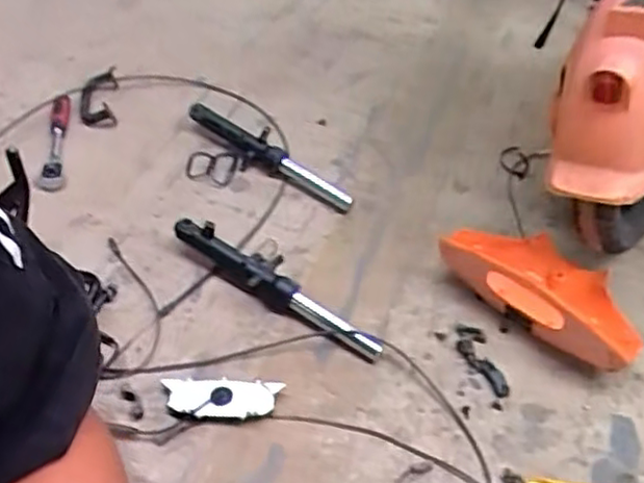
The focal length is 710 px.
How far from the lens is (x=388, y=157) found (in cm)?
112.9

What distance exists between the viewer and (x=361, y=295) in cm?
99.2

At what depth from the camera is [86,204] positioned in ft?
3.540

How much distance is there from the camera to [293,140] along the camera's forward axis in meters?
1.158

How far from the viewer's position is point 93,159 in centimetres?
114.9

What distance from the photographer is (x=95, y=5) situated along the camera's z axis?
1362 millimetres

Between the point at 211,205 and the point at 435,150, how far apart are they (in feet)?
1.218

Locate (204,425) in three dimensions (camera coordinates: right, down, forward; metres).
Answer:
(-0.139, 0.217, 0.839)

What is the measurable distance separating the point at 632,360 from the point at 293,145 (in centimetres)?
58.9

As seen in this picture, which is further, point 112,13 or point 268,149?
point 112,13

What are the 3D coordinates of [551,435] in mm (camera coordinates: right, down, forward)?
(280, 236, 872)

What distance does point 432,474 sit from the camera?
828 millimetres

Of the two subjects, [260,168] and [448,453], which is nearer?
[448,453]

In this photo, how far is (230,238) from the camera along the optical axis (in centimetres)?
102.3

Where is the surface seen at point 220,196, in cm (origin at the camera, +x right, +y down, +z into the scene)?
(-15.3, -6.8, 106.5)

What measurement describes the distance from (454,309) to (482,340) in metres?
0.057

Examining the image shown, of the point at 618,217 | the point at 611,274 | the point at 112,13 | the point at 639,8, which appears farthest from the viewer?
the point at 112,13

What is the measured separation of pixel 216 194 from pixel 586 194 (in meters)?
0.518

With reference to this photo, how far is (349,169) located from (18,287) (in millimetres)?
852

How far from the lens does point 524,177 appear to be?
1150 millimetres

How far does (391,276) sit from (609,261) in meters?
0.323

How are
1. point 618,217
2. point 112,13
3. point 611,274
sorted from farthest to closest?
1. point 112,13
2. point 611,274
3. point 618,217

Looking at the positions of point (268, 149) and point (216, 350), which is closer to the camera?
point (216, 350)
